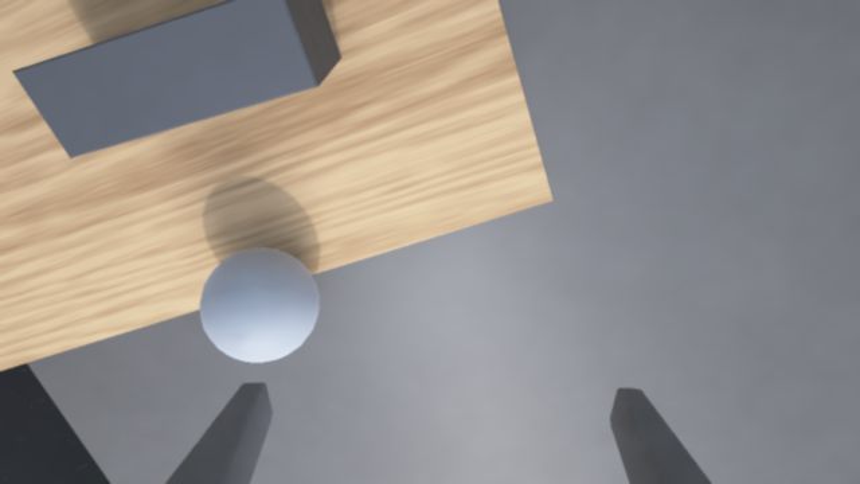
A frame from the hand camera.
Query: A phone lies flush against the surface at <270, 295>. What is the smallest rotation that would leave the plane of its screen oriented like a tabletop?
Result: 53 deg
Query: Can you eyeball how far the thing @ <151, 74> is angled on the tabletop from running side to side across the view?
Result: 16 deg
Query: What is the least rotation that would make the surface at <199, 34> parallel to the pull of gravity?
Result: 90 deg
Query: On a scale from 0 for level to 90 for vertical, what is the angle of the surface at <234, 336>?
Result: 9 deg
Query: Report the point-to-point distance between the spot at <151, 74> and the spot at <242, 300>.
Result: 100 mm
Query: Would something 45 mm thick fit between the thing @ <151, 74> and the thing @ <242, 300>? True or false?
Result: true
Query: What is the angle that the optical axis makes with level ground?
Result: 59 deg
